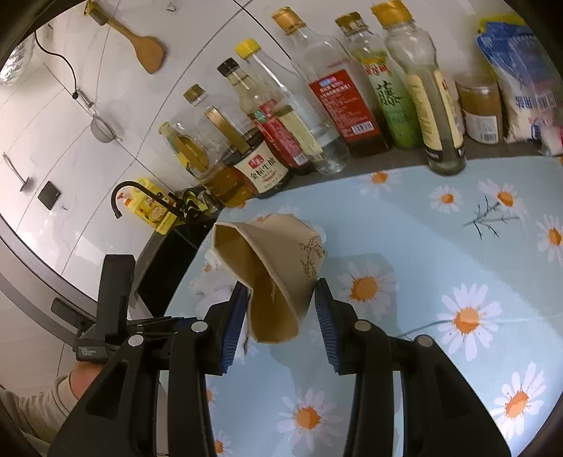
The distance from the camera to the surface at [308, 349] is 0.187 meters.
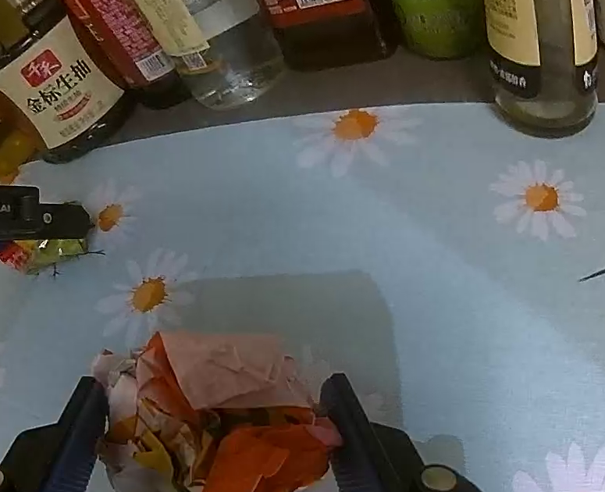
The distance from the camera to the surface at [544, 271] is 0.163 meters.
